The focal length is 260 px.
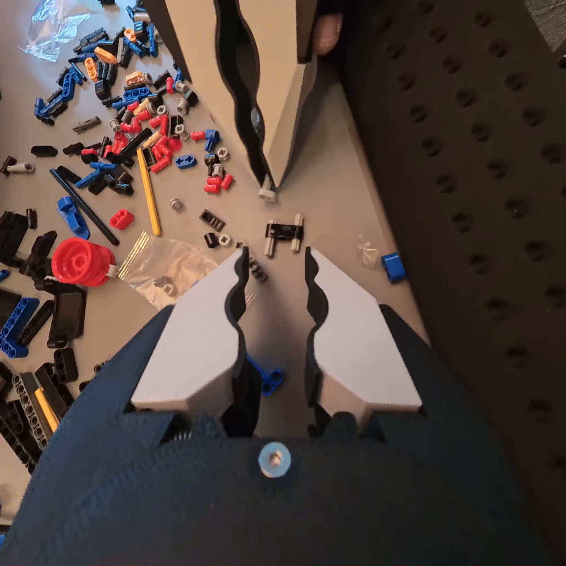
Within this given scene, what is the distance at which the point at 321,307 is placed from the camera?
9.9cm

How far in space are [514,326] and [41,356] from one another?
28.7 centimetres

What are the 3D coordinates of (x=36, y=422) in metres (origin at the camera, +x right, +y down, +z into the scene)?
(-0.163, 0.092, 0.172)

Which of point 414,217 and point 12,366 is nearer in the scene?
point 414,217

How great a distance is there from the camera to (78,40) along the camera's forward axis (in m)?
0.227

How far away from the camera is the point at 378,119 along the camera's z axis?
0.489 feet

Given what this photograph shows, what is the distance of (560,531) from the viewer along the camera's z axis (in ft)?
0.348

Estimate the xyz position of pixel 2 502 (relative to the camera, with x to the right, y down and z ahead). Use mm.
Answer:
(-187, 146, 173)

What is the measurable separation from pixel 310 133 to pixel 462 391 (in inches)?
6.61

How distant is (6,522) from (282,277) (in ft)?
0.792

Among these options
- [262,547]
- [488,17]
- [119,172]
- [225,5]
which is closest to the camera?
[262,547]

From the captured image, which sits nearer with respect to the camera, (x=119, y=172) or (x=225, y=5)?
(x=225, y=5)

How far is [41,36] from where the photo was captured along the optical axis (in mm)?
228

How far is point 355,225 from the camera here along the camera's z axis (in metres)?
0.158

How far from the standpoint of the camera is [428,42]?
0.146 metres

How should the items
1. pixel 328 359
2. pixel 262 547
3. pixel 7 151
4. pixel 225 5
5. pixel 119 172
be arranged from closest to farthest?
pixel 262 547 < pixel 328 359 < pixel 225 5 < pixel 119 172 < pixel 7 151

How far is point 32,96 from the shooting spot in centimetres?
22.9

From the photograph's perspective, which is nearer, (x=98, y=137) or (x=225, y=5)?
(x=225, y=5)

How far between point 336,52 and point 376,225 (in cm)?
11.9

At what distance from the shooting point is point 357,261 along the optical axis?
6.10 inches

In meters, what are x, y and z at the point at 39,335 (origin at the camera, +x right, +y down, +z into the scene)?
(-0.178, 0.038, 0.189)

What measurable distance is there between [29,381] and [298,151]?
244mm

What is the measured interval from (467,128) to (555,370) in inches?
4.74
